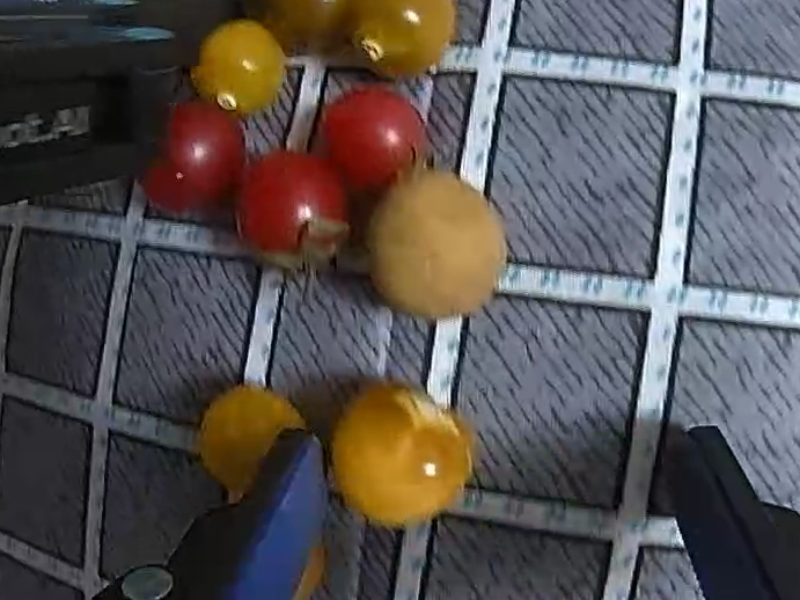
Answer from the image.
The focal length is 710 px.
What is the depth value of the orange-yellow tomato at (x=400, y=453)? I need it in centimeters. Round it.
11 centimeters
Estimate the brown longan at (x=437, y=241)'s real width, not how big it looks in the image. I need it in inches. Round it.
1 inch
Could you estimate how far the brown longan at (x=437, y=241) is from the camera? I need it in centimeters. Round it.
11 centimeters
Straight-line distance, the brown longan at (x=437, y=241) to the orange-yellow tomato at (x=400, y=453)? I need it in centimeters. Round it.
3 centimeters
